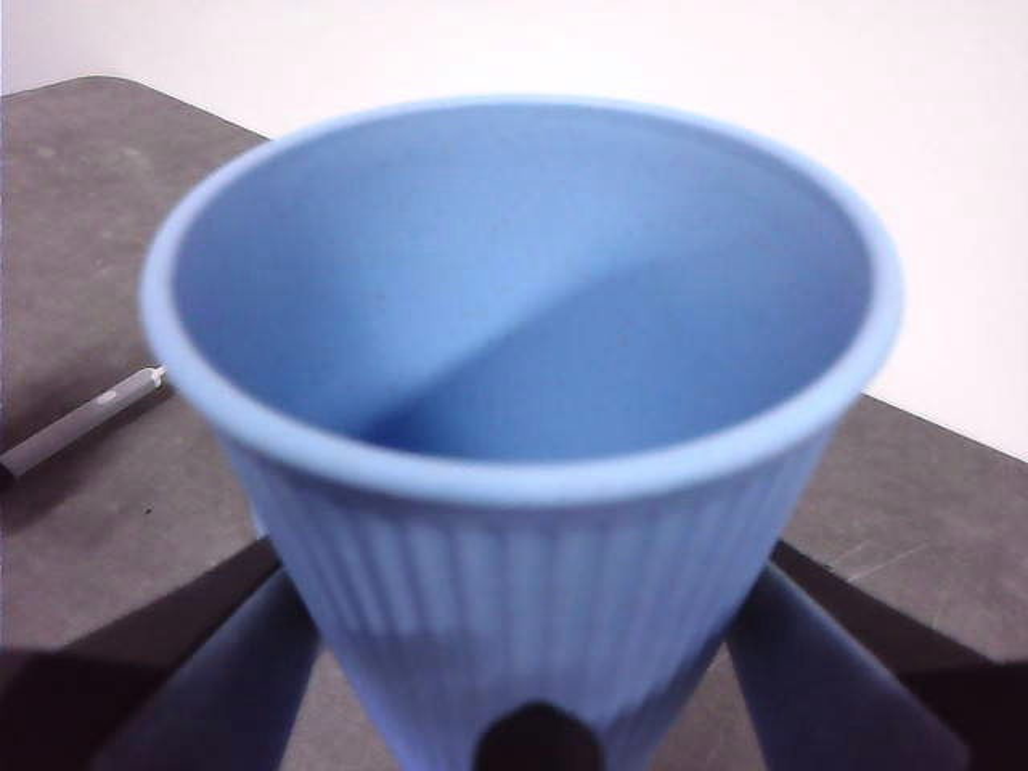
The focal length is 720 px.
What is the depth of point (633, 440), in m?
0.12
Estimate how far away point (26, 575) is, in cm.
44.3
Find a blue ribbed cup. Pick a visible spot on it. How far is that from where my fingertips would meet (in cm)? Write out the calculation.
Where the fingertips would meet: at (526, 522), depth ≈ 13.4 cm
Blue ribbed cup: at (522, 357), depth ≈ 12.6 cm
Ahead = object depth - fingertip depth = 12.6 - 13.4 = -0.8 cm
Right of the fingertips ≈ -0.1 cm
Down from the fingertips ≈ -3.0 cm
Distance = √(ahead² + right² + down²) = √((-0.8)² + (-0.1)² + (-3.0)²) = 3.1 cm
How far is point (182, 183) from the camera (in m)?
0.81
